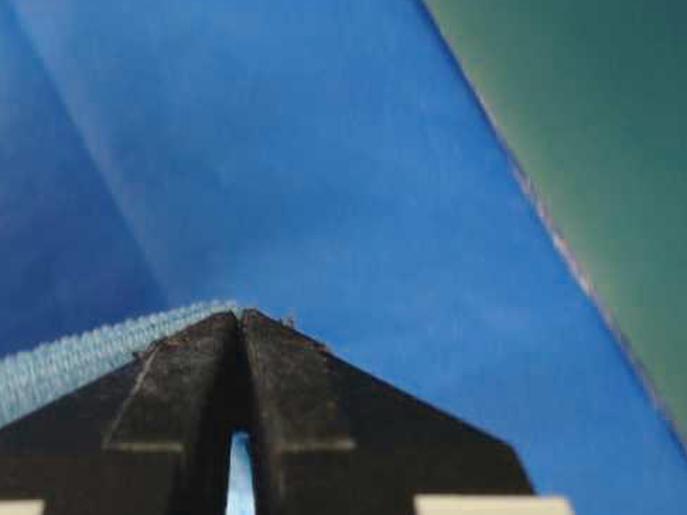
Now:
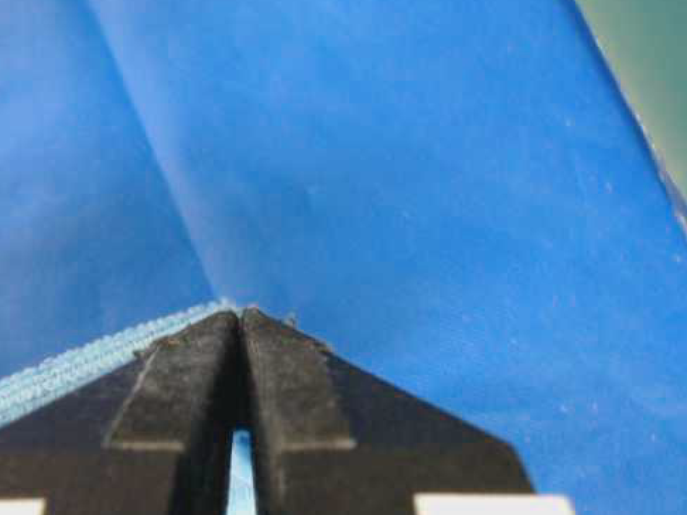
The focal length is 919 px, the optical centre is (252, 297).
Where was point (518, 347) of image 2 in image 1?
[397, 298]
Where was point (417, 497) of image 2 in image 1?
on the gripper
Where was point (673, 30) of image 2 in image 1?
[505, 18]
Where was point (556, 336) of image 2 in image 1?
[427, 285]
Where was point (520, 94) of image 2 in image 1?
[382, 85]
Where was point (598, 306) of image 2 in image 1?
[459, 257]
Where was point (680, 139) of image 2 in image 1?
[517, 111]
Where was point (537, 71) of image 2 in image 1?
[395, 64]
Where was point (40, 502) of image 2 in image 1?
on the gripper
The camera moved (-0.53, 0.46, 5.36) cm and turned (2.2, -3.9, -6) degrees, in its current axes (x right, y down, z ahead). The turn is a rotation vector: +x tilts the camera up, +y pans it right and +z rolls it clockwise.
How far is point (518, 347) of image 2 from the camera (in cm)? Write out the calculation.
Same point in image 1: (397, 298)
Lens distortion: small
With the camera's turn undone = (397, 298) rotated by (-2.2, 3.9, 6) degrees = (459, 352)
Disparity in x = 459 − 518 = -59 px
Pixels from centre = 459 − 252 = 207 px
Depth = (focal length × move right − pixels from centre × move ahead) ÷ disparity = (919 × (-0.53) − 207 × 5.36) ÷ (-59) = (-487.07 − 1109.52) ÷ (-59) = -1596.59 ÷ (-59) = 27.1 cm
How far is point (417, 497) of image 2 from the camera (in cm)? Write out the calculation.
Same point in image 1: it moves with the camera, so can't triangulate
Estimated depth ≈ 7.8 cm
